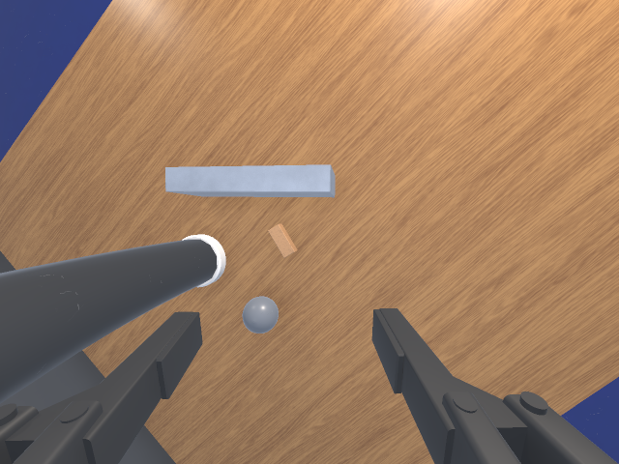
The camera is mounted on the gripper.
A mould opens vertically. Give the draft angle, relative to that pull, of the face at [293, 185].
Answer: 90 deg
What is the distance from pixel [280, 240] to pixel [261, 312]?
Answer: 113 mm
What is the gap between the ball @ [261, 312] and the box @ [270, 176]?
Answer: 161 mm
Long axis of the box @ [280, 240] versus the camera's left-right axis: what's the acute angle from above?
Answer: 59 deg
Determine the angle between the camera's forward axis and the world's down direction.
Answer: 10 deg
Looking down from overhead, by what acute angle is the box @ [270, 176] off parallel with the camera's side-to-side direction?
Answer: 1 deg
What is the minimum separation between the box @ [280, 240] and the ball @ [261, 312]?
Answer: 69 mm
